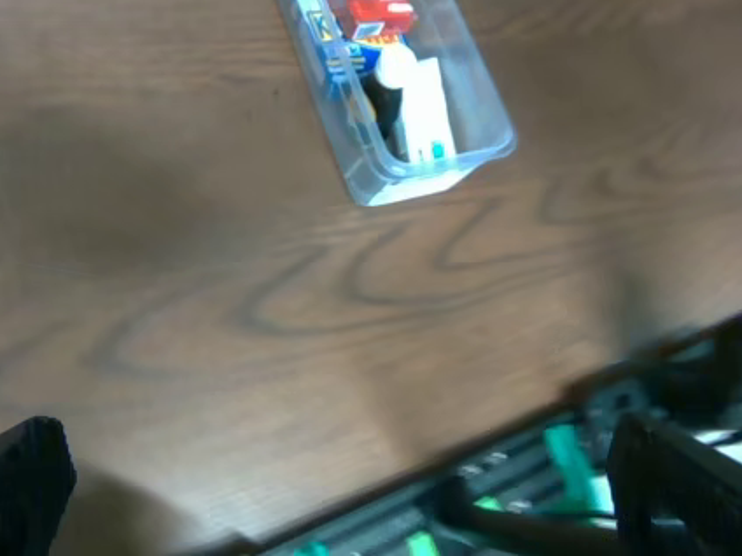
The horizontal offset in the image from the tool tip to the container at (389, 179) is 51 mm to the right.
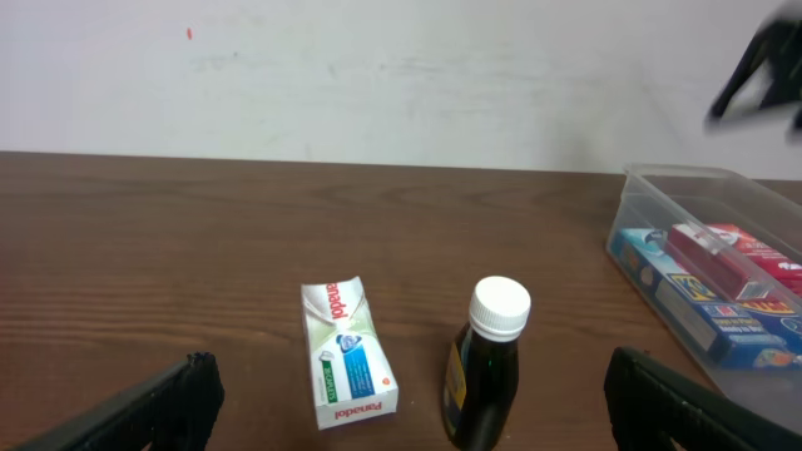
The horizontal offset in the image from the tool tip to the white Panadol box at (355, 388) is 29 mm to the left.
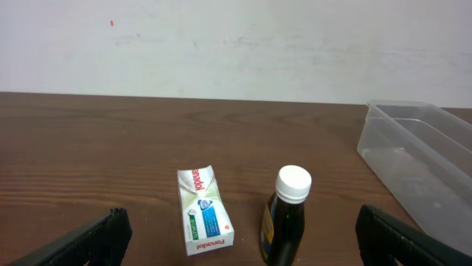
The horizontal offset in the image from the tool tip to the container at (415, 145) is 231 mm to the right.
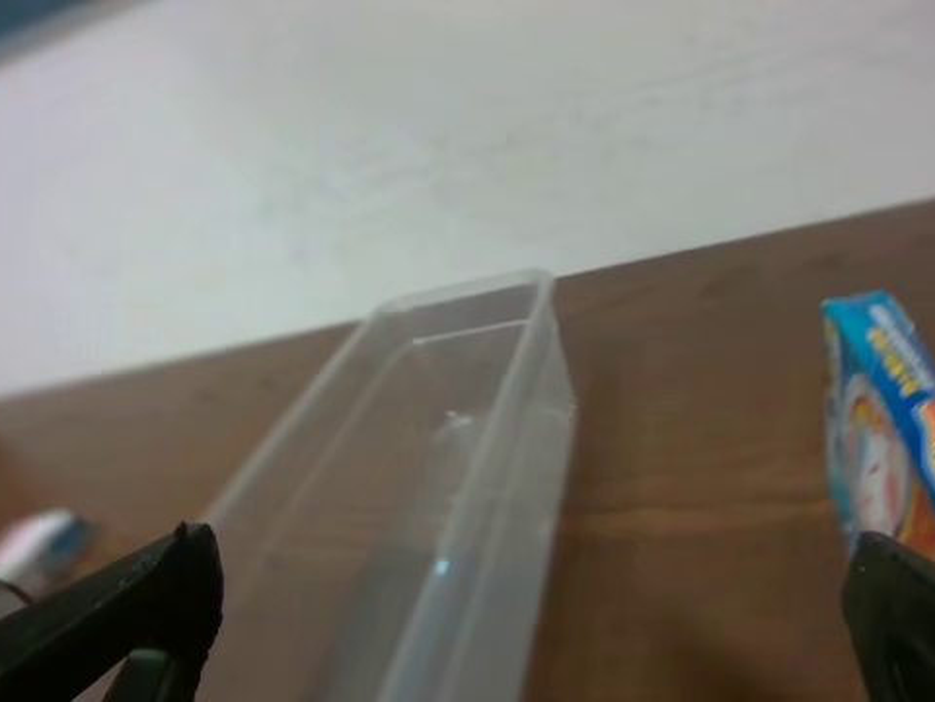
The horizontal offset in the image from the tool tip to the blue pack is 111 mm to the right.
